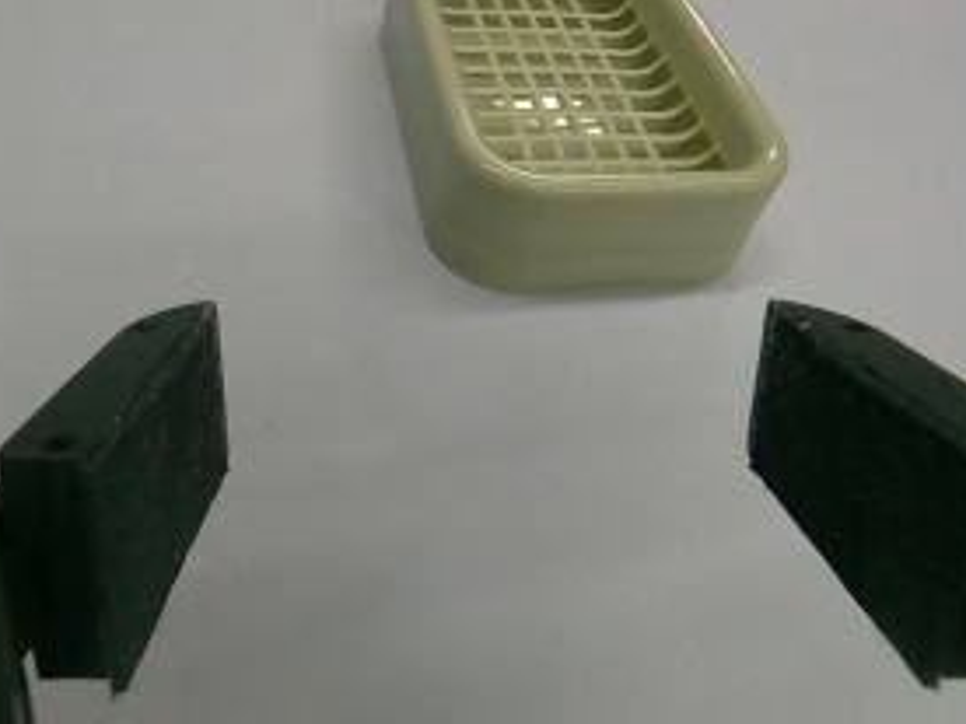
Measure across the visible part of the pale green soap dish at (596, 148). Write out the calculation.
True size: about 9.3 cm
Edges: (397, 104), (757, 104)
Apparent size = 757 - 397 = 360 px
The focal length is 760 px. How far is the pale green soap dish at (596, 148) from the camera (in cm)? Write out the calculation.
Depth = focal length * true size / apparent size = 760 * 9.3 / 360 = 19.6 cm
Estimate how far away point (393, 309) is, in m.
0.18
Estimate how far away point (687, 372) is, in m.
0.17
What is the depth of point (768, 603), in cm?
14.4
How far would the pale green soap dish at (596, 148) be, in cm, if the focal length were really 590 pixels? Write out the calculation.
Depth = focal length * true size / apparent size = 590 * 9.3 / 360 = 15.2 cm
